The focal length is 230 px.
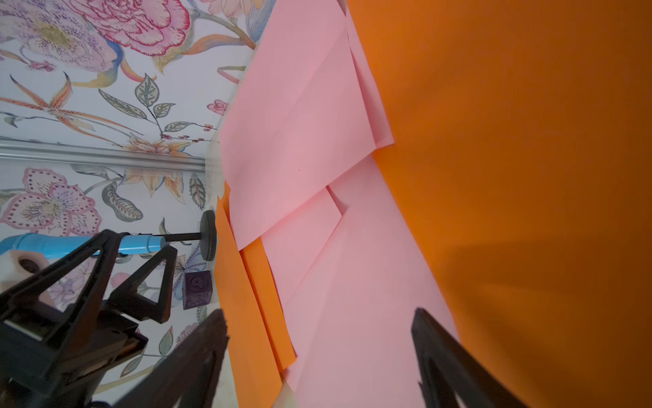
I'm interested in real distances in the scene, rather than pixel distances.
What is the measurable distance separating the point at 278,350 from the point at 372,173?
20.1 cm

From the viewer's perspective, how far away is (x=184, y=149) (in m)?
0.608

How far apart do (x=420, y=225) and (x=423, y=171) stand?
2.5 cm

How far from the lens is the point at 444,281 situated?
10.3 cm

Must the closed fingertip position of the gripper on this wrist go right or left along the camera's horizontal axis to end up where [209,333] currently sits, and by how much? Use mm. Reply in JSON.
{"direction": "left", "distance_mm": 40}

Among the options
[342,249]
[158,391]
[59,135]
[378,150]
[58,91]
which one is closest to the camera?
[158,391]

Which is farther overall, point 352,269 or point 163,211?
point 163,211

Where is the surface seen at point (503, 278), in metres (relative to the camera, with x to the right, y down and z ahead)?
(0.069, 0.029, 0.085)

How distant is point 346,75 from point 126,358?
301mm

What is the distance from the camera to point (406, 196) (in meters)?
0.119

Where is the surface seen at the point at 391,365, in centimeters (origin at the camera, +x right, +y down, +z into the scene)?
(4.1, 8.8, 12.7)

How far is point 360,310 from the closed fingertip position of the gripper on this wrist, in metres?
0.061

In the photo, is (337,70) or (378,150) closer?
(378,150)

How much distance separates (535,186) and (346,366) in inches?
5.79

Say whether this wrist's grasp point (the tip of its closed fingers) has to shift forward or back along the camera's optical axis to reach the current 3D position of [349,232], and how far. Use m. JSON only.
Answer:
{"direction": "forward", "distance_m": 0.061}

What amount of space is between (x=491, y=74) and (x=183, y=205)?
72.0cm

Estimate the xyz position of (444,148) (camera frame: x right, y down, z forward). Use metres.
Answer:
(0.057, -0.020, 0.102)

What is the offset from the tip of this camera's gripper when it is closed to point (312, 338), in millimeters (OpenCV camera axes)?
(-5, 59, 93)

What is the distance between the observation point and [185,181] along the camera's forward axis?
0.664 meters

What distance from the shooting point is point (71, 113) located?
1.396 ft

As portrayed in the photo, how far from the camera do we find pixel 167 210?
2.039ft

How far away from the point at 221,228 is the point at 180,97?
0.237m

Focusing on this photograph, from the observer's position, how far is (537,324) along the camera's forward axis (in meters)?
0.077

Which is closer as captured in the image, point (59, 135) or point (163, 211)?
point (59, 135)

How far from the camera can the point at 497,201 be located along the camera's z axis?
8.7 cm

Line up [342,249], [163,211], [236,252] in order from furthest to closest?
[163,211] → [236,252] → [342,249]

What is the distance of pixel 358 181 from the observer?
15.1cm
